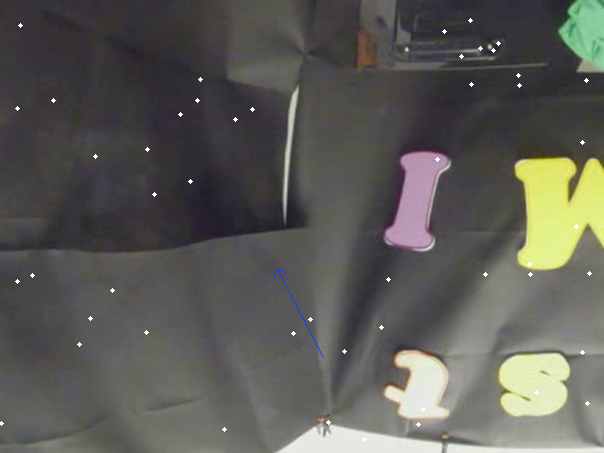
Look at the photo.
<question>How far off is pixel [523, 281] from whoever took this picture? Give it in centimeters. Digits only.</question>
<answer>100.5</answer>
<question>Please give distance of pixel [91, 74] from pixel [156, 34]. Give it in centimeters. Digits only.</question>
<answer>20.6</answer>
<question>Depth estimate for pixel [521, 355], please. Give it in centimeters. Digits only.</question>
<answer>103.5</answer>
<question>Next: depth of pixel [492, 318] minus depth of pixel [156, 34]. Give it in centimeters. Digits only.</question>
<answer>22.3</answer>
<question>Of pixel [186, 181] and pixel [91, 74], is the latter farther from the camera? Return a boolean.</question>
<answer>False</answer>
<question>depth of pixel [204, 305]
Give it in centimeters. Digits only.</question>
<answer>89.4</answer>
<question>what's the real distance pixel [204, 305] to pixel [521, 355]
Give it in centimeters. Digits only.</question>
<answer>79.5</answer>
